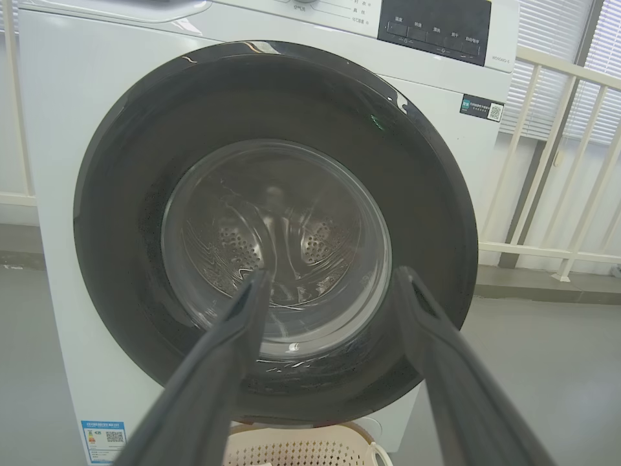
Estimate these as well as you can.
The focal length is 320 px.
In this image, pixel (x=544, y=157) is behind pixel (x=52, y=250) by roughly 1.116 m.
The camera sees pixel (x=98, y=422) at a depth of 0.532 m.
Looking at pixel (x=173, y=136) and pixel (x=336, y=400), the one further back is pixel (x=336, y=400).
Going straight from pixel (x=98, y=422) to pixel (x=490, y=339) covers 1.260 m.
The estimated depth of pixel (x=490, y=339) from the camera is 1.179 m.
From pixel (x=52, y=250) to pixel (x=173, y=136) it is 0.237 m.
